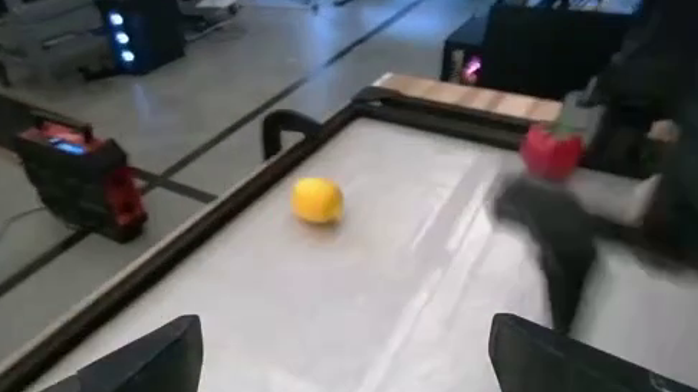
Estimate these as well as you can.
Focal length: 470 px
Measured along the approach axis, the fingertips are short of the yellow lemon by 418 mm.
